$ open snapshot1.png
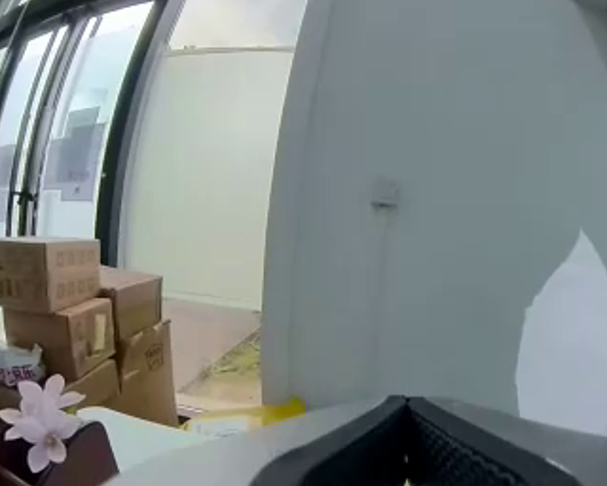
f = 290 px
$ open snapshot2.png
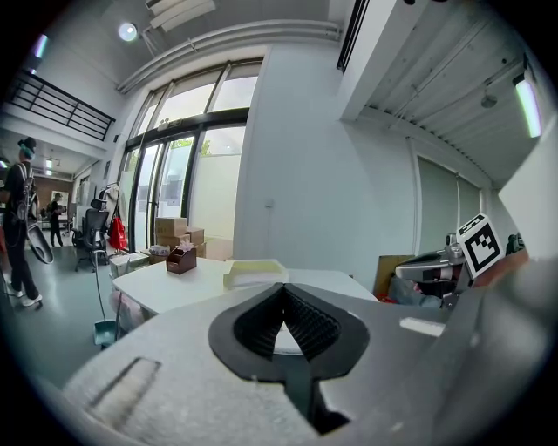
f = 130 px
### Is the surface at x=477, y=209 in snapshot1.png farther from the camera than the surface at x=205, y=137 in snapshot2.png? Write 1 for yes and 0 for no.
0

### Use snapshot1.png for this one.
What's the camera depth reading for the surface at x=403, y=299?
around 34.4 inches

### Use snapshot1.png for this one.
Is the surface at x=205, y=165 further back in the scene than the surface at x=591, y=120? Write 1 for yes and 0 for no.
1

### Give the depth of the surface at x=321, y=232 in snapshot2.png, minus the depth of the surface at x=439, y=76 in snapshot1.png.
19.4 inches

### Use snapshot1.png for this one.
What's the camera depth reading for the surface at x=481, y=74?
around 32.9 inches

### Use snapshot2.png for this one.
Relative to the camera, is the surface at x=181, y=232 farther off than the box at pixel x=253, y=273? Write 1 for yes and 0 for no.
1

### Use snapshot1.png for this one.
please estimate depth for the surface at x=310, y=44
around 37.2 inches

